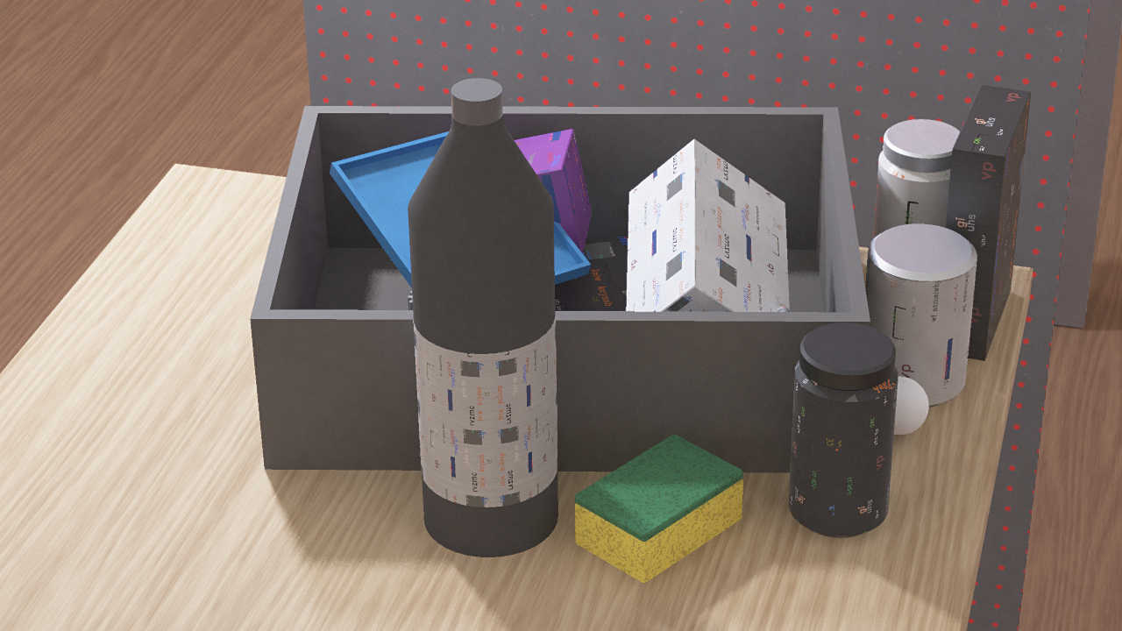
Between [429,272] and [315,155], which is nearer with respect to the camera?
[429,272]

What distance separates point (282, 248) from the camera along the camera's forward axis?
5.348 ft

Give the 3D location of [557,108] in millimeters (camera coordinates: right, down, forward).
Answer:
(-2, -155, 1801)

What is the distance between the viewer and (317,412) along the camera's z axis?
62.69 inches

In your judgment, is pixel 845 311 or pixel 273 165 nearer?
pixel 845 311

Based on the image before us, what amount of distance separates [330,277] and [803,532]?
0.460 metres

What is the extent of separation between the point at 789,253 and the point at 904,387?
248mm

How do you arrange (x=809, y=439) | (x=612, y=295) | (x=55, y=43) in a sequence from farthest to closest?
(x=55, y=43) → (x=612, y=295) → (x=809, y=439)

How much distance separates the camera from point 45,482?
5.278 feet

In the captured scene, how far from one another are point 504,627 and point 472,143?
0.986ft

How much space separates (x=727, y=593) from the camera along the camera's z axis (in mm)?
1500

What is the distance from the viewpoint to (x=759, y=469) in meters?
1.607

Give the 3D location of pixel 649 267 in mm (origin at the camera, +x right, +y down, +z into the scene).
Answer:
(60, -32, 1627)

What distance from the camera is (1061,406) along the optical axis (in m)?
2.996

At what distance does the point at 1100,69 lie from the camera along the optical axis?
9.668 feet

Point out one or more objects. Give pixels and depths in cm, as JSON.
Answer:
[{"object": "jar", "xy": [842, 429], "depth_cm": 149.5}, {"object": "box", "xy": [705, 239], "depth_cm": 160.6}]

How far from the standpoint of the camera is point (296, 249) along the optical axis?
5.539 ft

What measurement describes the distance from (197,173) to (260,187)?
6.1 cm
